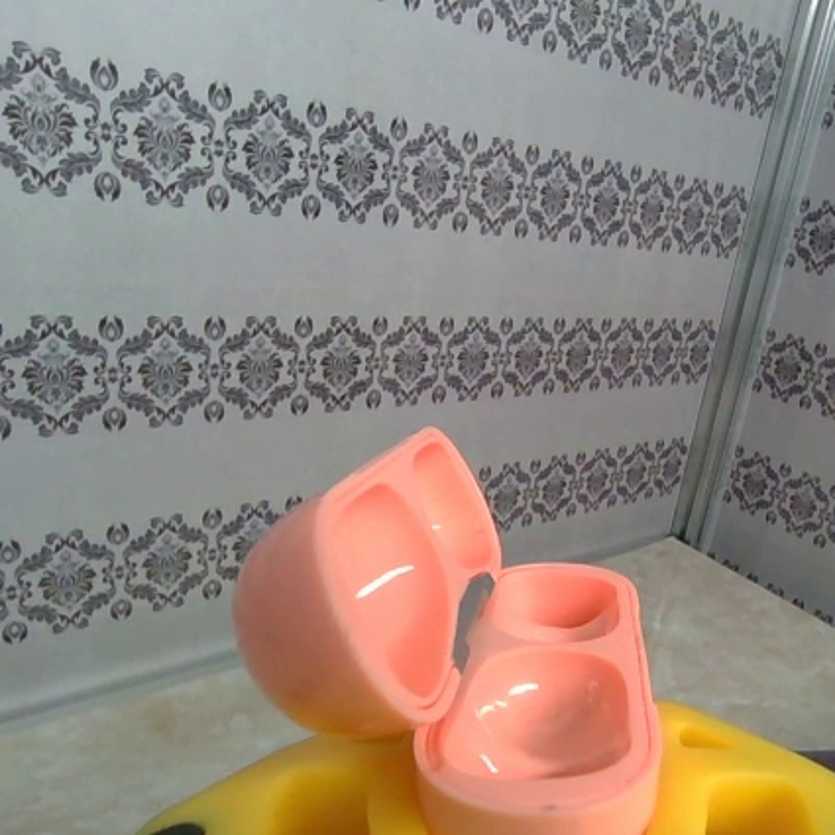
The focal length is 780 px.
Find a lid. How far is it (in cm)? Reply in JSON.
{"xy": [413, 545], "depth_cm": 8.3}
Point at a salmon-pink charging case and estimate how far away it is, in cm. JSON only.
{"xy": [535, 743], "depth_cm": 7.1}
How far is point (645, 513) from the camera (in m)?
0.869
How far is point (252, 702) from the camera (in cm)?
50.8
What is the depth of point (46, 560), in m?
0.467
